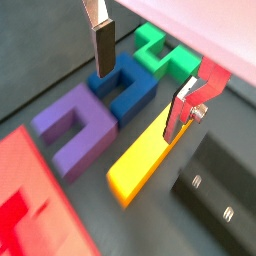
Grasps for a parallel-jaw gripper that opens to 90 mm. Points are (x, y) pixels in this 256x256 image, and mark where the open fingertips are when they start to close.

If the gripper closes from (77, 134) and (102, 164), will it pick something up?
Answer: Yes

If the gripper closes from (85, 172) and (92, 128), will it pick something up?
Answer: No

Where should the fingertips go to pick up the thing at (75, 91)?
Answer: [[74, 133], [101, 169]]

